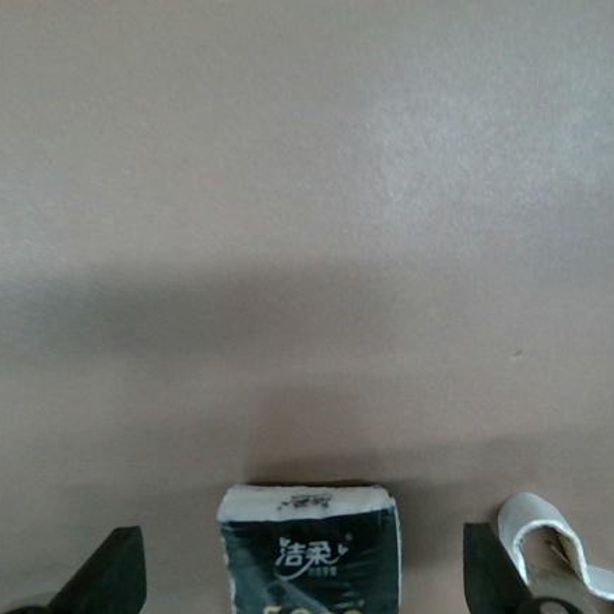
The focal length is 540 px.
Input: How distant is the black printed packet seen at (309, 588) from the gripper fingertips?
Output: 1.5 cm.
